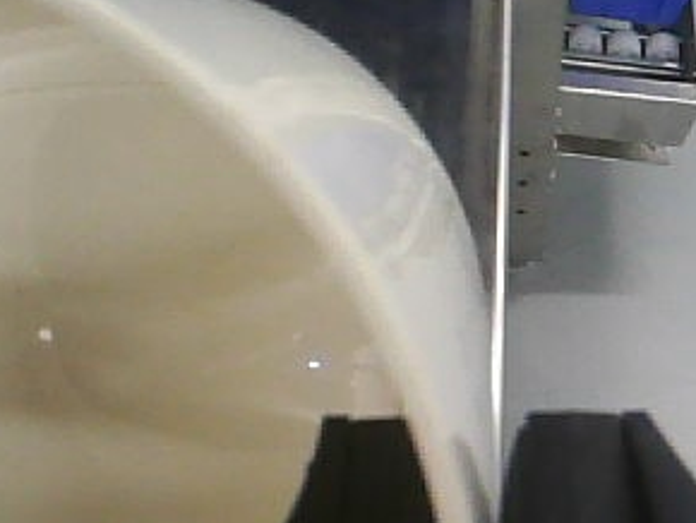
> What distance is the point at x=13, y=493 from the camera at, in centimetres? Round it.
Roughly 18 centimetres from the viewpoint.
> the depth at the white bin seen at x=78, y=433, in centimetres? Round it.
It's roughly 19 centimetres from the lens.
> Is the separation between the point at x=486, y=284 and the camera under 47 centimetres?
yes
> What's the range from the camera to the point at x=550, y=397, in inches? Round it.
Close to 45 inches.
